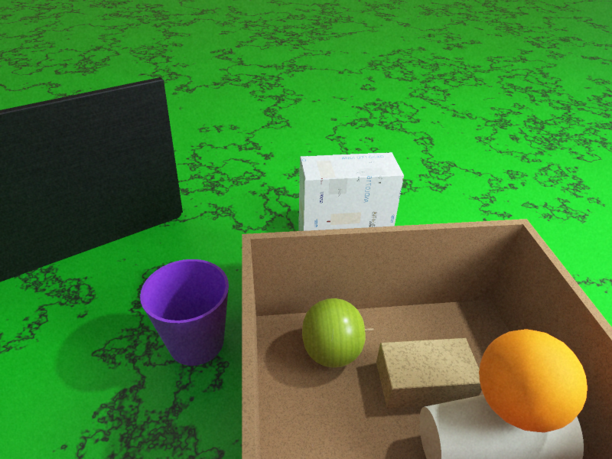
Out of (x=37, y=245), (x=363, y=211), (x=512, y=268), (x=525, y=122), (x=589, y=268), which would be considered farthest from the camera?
(x=525, y=122)

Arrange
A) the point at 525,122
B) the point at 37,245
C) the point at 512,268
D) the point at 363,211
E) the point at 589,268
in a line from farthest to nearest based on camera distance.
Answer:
the point at 525,122
the point at 589,268
the point at 37,245
the point at 512,268
the point at 363,211

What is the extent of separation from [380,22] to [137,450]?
4.714 feet

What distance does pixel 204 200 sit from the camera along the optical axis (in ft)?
2.27

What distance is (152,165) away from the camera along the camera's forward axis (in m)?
0.57

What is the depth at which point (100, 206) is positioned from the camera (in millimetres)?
567

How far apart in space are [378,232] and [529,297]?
0.17 metres

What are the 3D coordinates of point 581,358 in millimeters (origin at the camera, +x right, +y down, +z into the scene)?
(241, 113, 394)

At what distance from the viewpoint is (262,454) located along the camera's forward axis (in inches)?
15.66

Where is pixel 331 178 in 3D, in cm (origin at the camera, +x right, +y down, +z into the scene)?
(2.4, -4.7, 41.9)

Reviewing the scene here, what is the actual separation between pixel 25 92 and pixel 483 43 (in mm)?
1210

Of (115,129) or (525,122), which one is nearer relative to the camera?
(115,129)

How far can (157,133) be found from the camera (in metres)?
0.55

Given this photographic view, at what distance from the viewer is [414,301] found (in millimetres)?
532

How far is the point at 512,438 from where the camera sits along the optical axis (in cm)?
35.4

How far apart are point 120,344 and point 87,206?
7.15 inches

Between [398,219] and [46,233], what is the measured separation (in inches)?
18.48

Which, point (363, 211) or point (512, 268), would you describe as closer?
point (363, 211)

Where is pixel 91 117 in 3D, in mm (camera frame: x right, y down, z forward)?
(-233, -122, 489)

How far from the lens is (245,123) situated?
0.90 metres

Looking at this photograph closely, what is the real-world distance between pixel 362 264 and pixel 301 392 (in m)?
0.14

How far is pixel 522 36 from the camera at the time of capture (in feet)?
4.56
